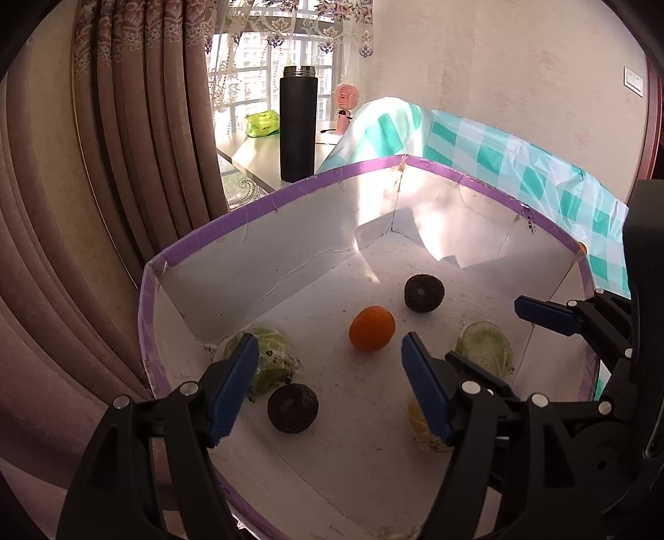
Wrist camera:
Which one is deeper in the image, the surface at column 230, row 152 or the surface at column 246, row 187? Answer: The surface at column 246, row 187
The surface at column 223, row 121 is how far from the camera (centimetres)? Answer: 87.4 centimeters
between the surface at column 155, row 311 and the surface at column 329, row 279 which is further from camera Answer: The surface at column 329, row 279
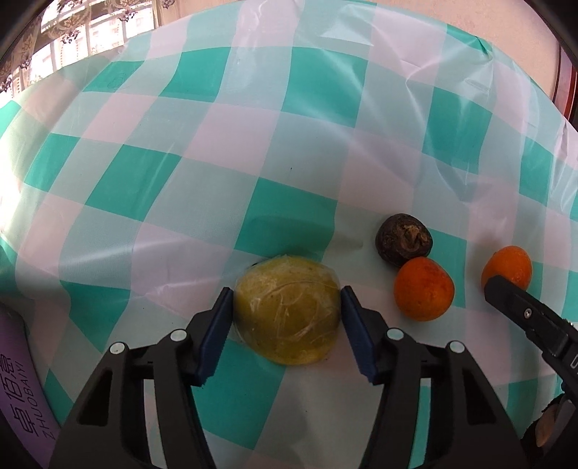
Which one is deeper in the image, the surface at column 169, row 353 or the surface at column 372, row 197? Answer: The surface at column 372, row 197
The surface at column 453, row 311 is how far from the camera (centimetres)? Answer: 11.4 centimeters
